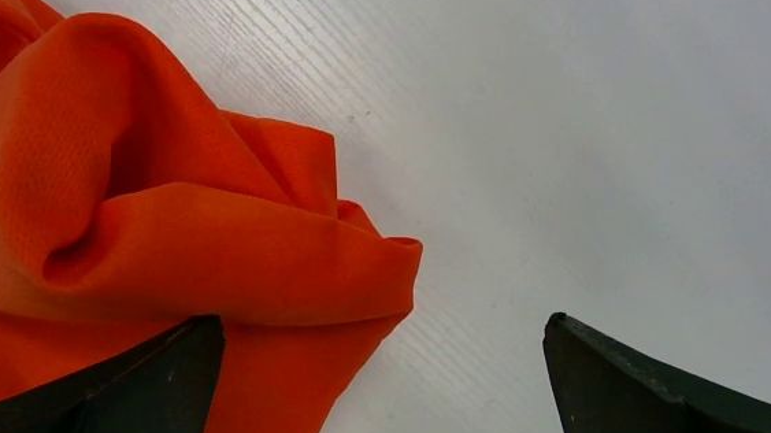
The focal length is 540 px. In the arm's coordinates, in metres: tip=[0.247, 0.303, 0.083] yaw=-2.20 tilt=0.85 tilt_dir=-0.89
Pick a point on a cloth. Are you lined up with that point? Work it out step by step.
Cloth: at (70, 163)
Spot straight below the gripper: (373, 322)
Gap right in the picture ≈ -0.074 m
Gap up in the picture ≈ 0.042 m
Picture right, in the arm's axes = (cos(yaw), sin(yaw)) = (cos(-2.20), sin(-2.20)) = (-0.589, -0.808)
Picture up, in the arm's axes = (-sin(yaw), cos(yaw)) = (0.808, -0.589)
Move = gap right * picture right + gap up * picture up = -0.074 * (-0.589, -0.808) + 0.042 * (0.808, -0.589) = (0.078, 0.035) m
Target = tip + move = (0.247, 0.303) + (0.078, 0.035) = (0.325, 0.338) m
Distance to move = sqrt(0.078^2 + 0.035^2) = 0.085 m
Lined up (within 0.02 m)? 0.085 >= 0.02, so no
